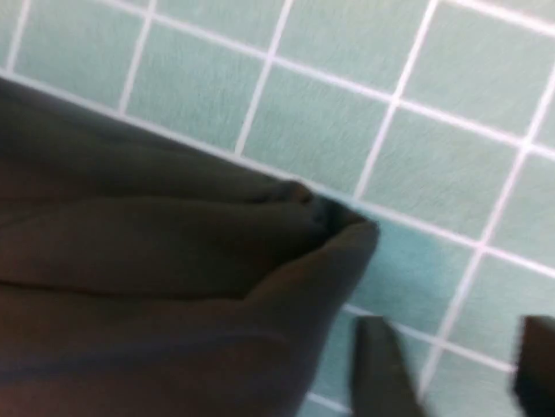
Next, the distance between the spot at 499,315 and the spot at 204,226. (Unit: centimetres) 11 centimetres.
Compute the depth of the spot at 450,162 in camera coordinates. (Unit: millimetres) 180 millimetres.
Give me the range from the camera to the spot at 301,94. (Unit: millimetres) 182 millimetres.
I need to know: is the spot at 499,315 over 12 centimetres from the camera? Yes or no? Yes.
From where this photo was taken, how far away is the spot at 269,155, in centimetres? 18 centimetres.
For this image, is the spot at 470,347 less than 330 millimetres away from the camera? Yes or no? Yes.
